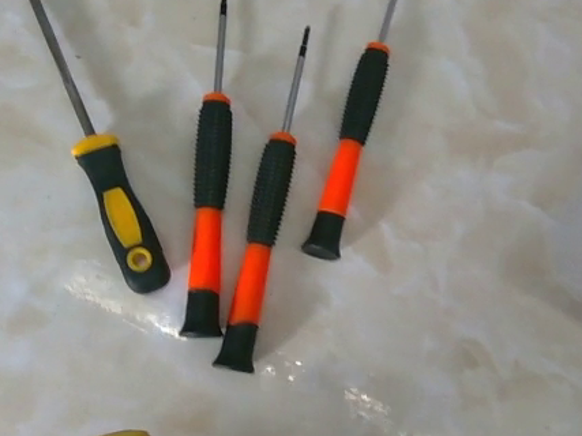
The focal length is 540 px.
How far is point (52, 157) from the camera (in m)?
0.201
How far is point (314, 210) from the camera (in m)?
0.220
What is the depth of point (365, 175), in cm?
22.7
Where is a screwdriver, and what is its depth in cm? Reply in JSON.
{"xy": [278, 154], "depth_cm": 20.8}
